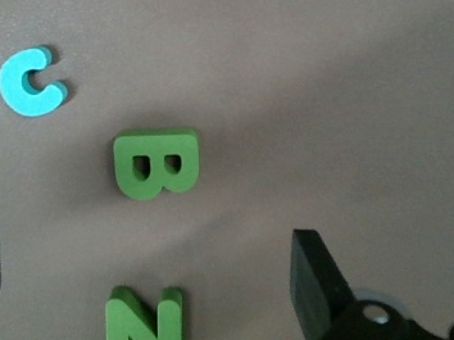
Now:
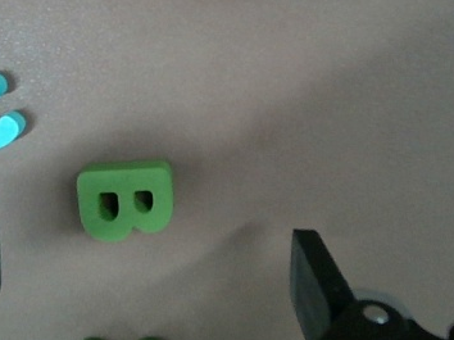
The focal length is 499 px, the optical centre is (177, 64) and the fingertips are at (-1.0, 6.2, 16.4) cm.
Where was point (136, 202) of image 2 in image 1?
[166, 164]
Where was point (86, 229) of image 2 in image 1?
[120, 187]
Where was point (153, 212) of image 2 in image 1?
[181, 174]
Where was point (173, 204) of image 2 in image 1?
[199, 167]
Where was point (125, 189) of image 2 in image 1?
[156, 152]
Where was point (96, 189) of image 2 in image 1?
[131, 152]
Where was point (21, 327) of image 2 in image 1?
[58, 275]
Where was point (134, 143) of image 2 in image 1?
[165, 111]
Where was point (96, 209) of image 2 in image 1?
[130, 170]
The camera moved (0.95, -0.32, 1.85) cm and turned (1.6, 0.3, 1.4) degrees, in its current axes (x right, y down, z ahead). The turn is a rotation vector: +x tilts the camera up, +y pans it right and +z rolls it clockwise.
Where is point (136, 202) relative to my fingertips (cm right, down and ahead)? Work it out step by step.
Same point in image 1: (166, 164)
Lens distortion: small
Corrected for the turn = (166, 164) rotated by (-1.6, -0.3, -1.4) degrees = (166, 179)
Shift in x = 166 - 136 = 30 px
Pixels from centre = 166 - 177 = -11 px
Depth = (focal length × move right - pixels from centre × move ahead) / shift = (499 × 0.95 - (-11) × 1.85) / 30 = (474.05 - (-20.35)) / 30 = 494.4 / 30 = 16.5 cm
Right of the camera = (x - centre x) × depth / focal length = (136 - 177) × 16.5 / 499 = -1.4 cm
Down from the camera = (y - centre y) × depth / focal length = (202 - 64) × 16.5 / 499 = 4.6 cm
Offset = (right, down, depth) - fingertips = (-1.4, 4.6, 16.5) - (-1.0, 6.2, 16.4) = (-0.4, -1.6, 0.1) cm
Is that point where the fingertips would close? maybe
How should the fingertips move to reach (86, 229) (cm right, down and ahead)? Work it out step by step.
Same point in image 1: (120, 187)
Lens distortion: small
Corrected for the turn = (120, 187) rotated by (-1.6, -0.3, -1.4) degrees = (120, 203)
Shift in x = 120 - 86 = 34 px
Pixels from centre = 120 - 177 = -57 px
Depth = (focal length × move right - pixels from centre × move ahead) / shift = (499 × 0.95 - (-57) × 1.85) / 34 = (474.05 - (-105.45)) / 34 = 579.5 / 34 = 17.0 cm
Right of the camera = (x - centre x) × depth / focal length = (86 - 177) × 17.0 / 499 = -3.1 cm
Down from the camera = (y - centre y) × depth / focal length = (229 - 64) × 17.0 / 499 = 5.6 cm
Offset = (right, down, depth) - fingertips = (-3.1, 5.6, 17.0) - (-1.0, 6.2, 16.4) = (-2.1, -0.6, 0.6) cm
Is that point where the fingertips would close? maybe
